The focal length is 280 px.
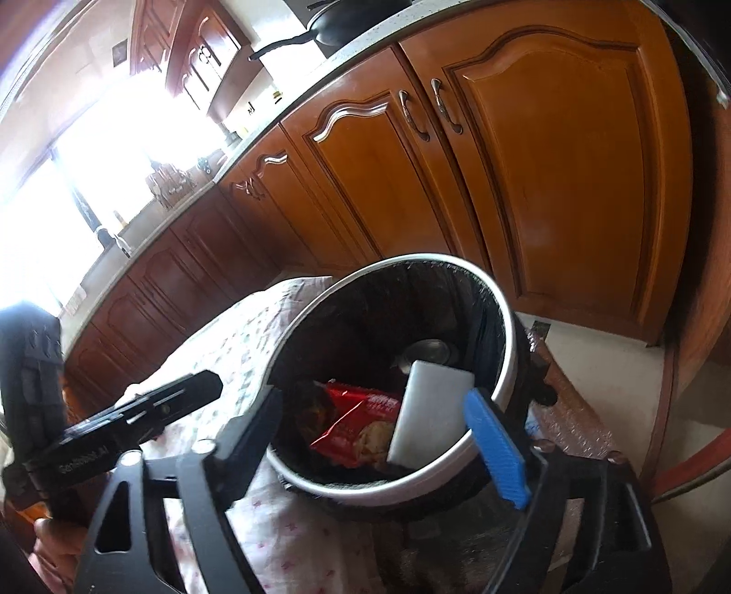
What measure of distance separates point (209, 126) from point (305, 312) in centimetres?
221.1

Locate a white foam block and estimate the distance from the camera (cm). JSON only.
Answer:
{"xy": [432, 413], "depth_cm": 18.2}

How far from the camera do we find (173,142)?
1377mm

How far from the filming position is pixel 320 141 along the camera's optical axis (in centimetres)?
59.7

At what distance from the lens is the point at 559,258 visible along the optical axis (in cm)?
45.2

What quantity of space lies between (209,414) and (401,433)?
0.22 meters

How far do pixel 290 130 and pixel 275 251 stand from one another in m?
0.87

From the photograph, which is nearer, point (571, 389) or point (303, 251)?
point (571, 389)

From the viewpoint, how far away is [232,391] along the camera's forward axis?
0.27m

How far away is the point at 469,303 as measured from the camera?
209mm

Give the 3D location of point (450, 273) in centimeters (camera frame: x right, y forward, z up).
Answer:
(6.1, 21.1, 3.1)

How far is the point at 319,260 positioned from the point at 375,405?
1.03 meters

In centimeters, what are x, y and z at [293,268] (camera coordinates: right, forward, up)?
(-42.0, 145.6, 24.1)

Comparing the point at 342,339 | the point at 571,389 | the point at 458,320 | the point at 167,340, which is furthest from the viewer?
the point at 167,340

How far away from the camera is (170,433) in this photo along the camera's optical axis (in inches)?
10.95

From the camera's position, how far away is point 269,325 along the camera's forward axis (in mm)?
322

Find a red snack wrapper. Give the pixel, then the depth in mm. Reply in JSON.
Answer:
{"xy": [360, 430], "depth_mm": 197}

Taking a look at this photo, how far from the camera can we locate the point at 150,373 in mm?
1170

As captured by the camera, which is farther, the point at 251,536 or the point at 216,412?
the point at 216,412

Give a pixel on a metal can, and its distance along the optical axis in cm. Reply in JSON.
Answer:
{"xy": [432, 349], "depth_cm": 27.5}
